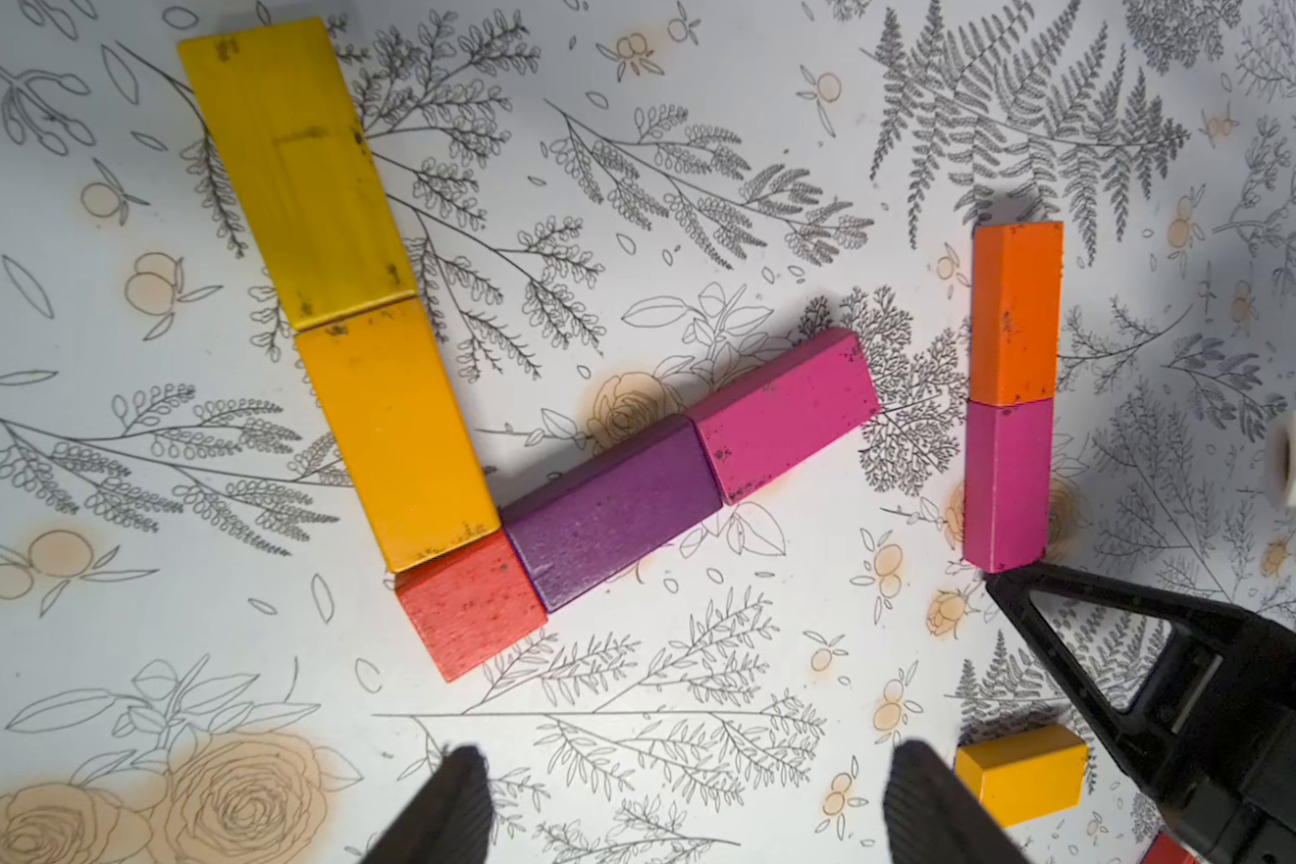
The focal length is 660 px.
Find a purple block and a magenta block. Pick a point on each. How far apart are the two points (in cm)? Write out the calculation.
Purple block: at (589, 522), depth ~ 18.6 cm
Magenta block: at (799, 399), depth ~ 20.6 cm
Offset in the image plane ~ 7.0 cm
Depth offset = 20.6 - 18.6 = 2.0 cm
Distance = sqrt(offset in the image plane**2 + depth offset**2) = sqrt(7.0**2 + 2.0**2) = 7.3 cm
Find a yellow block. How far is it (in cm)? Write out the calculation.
Location: (373, 359)
Edge pixels: (355, 316), (449, 549)
Apparent size = sqrt((449 - 355)**2 + (549 - 316)**2) = 251 px
Physical size ~ 5.9 cm
Distance = focal length * physical size / apparent size = 660 * 5.9 / 251 = 15.5 cm
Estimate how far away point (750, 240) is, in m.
0.207
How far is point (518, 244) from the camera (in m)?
0.181
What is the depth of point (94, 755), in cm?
16.2
